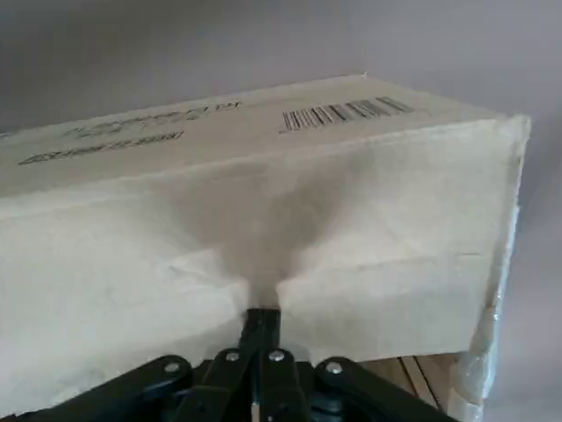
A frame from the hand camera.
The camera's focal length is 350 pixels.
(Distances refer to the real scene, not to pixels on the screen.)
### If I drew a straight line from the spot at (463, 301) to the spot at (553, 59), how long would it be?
It comes to 0.273 m.

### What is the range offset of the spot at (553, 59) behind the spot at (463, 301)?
That's about 0.148 m.

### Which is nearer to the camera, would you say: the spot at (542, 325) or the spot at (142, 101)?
The spot at (142, 101) is closer.

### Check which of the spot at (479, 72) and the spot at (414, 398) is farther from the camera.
The spot at (479, 72) is the more distant one.

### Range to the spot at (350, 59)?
0.292 m or so.

